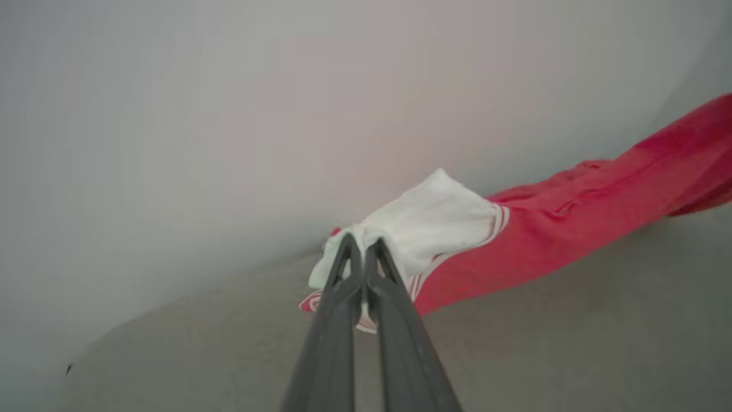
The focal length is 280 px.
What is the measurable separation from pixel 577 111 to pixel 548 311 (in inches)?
12.72

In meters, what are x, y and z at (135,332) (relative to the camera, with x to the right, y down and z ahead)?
(-0.255, 0.155, 0.305)

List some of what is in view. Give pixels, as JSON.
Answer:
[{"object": "white sleeve", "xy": [434, 217]}, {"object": "garment", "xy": [572, 229]}]

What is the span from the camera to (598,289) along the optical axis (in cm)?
26.1

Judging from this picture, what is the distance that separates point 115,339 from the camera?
0.306m

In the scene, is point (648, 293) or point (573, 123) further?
point (573, 123)

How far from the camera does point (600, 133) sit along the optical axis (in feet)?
1.519

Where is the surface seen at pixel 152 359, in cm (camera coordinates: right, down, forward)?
(-21.6, 17.0, 27.9)

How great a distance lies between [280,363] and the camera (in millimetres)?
255

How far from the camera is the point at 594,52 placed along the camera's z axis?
349 mm

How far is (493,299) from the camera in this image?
10.53 inches

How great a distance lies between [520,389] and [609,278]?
0.476ft

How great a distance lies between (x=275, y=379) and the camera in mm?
247

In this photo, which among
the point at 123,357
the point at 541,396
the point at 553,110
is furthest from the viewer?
the point at 553,110

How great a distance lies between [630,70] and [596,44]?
0.090m

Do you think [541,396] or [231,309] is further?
[231,309]

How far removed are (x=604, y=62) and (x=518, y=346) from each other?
37.8 centimetres

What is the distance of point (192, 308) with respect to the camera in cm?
30.9
